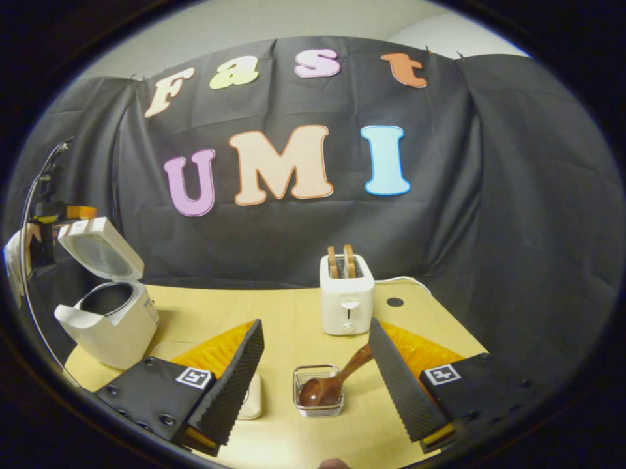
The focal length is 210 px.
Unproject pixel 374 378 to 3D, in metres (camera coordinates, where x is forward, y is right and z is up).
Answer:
(0.325, 0.126, -0.337)

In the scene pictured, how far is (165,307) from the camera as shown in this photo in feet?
1.896

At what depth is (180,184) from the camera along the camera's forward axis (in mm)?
769

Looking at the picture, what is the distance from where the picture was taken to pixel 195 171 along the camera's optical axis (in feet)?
2.486

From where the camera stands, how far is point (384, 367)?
96 mm

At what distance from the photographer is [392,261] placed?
817mm

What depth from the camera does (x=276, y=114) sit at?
0.704 meters

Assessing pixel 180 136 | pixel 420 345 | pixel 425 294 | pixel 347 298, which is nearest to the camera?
pixel 420 345

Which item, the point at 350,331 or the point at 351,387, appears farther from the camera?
the point at 350,331

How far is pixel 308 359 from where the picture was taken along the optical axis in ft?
1.322

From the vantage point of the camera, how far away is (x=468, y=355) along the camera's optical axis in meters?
0.312

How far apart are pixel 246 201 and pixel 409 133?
745 millimetres

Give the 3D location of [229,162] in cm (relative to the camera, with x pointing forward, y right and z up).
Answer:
(74.7, -33.1, 32.6)

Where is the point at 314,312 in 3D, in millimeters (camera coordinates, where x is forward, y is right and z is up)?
(601, 4, -269)

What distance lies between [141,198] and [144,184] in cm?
7.9

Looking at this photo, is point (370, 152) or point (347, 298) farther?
point (370, 152)

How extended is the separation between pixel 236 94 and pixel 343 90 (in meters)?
0.459

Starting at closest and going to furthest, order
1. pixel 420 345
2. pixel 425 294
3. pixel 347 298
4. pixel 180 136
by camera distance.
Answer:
1. pixel 420 345
2. pixel 347 298
3. pixel 425 294
4. pixel 180 136

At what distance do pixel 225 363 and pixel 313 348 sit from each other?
1.443 feet

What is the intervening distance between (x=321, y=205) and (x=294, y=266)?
1.016ft

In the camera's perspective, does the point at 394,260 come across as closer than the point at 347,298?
No

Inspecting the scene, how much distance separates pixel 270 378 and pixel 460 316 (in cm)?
93.4

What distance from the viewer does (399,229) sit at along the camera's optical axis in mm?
791
